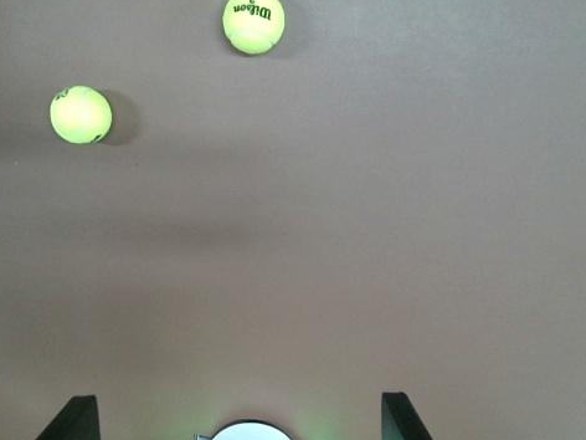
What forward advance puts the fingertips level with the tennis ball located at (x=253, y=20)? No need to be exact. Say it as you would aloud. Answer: three hundred seventy-four millimetres
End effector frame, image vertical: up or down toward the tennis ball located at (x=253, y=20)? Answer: up
